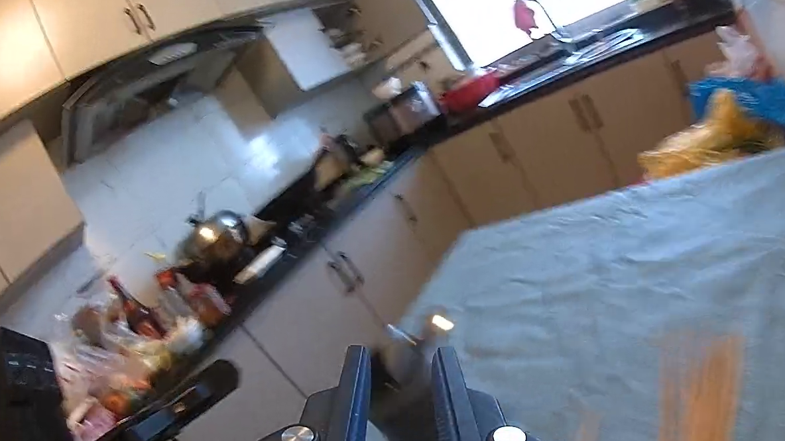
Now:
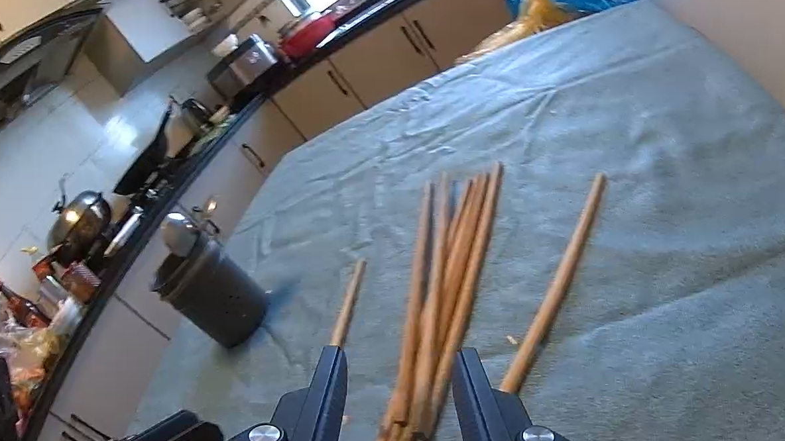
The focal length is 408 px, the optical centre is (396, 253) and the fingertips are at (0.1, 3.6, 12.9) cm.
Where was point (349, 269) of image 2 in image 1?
[577, 416]
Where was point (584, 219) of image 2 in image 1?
out of view
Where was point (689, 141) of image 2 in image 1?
out of view
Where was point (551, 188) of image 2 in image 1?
out of view
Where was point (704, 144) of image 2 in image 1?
out of view
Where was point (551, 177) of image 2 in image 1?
out of view
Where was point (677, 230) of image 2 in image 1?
out of view
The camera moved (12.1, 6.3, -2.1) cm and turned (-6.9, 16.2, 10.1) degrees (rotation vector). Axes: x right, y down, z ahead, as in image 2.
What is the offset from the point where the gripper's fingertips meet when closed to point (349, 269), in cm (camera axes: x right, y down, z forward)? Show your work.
Match in image 1: (577, 416)
Lens distortion: too large to triangulate
Depth by eye ≈ 36.1 cm
Right of the camera = (x - centre x) * depth / focal length = (349 - 396) * 36.1 / 408 = -4.2 cm
Down from the camera = (y - centre y) * depth / focal length = (269 - 253) * 36.1 / 408 = 1.4 cm
From the fingertips = (right, down, depth) - fingertips = (-4.2, 1.4, 36.1) - (0.1, 3.6, 12.9) = (-4.3, -2.2, 23.2) cm
Between the fingers? no
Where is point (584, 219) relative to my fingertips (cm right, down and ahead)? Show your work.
Match in image 1: out of view, so can't triangulate
Depth by eye ≈ 24.3 cm
Right of the camera ≈ 12.2 cm
Down from the camera ≈ -2.2 cm
From the fingertips = (right, down, depth) - fingertips = (12.2, -2.2, 24.3) - (0.1, 3.6, 12.9) = (12.1, -5.8, 11.4) cm
Between the fingers? no
